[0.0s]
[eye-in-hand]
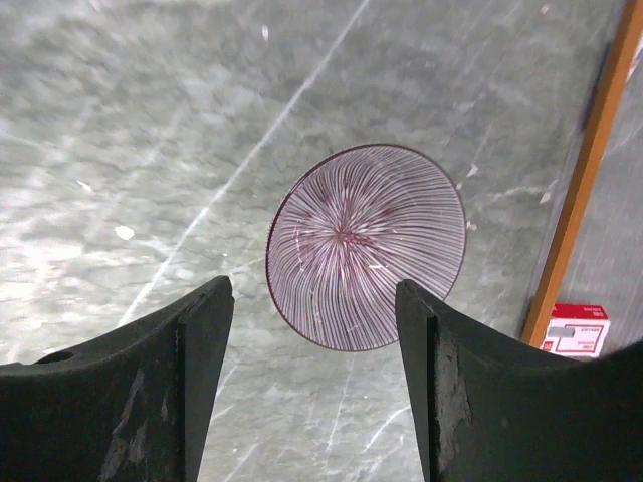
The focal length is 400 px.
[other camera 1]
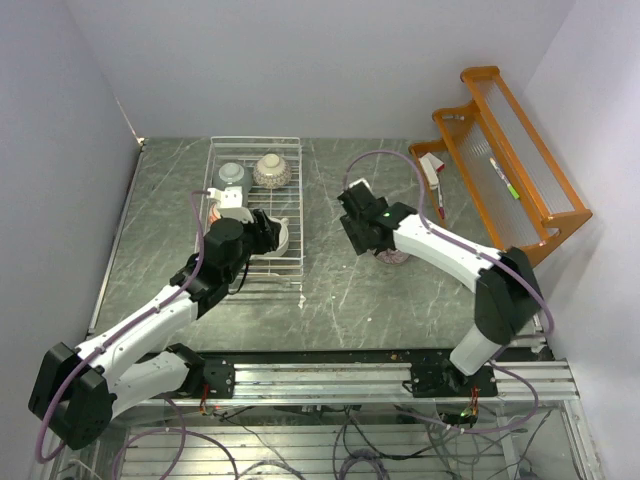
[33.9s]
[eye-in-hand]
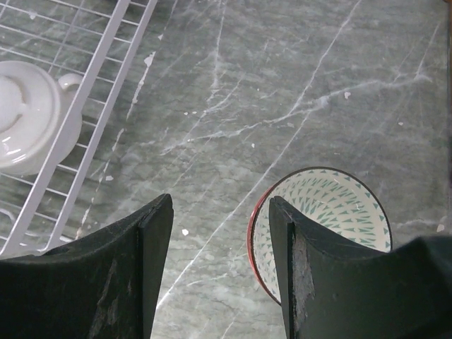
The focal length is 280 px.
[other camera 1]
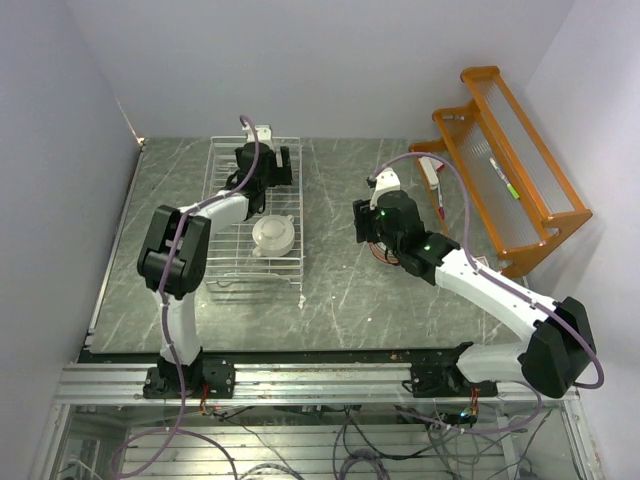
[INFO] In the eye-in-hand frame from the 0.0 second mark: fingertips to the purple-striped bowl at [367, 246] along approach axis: 0.08 meters
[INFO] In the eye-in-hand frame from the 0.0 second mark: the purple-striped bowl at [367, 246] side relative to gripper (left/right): Right
